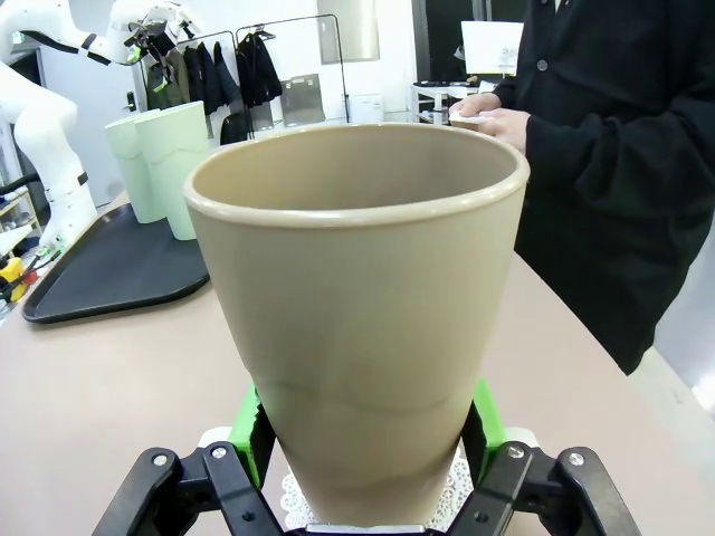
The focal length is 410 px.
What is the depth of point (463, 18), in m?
3.783
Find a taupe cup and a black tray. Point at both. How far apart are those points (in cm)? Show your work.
Taupe cup: pixel (355, 242), depth: about 6.2 cm
Black tray: pixel (125, 265), depth: about 43.8 cm
Offset in the image plane: about 28.4 cm
Depth offset = 43.8 - 6.2 = 37.6 cm
Straight-line distance = sqrt(offset in the image plane^2 + depth offset^2) = sqrt(28.4^2 + 37.6^2) = 47.1 cm
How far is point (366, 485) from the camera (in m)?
0.111
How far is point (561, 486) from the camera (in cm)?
8.4
